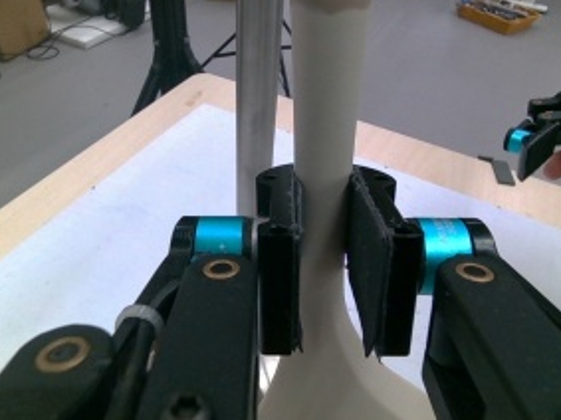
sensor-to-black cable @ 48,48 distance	79.1 in.
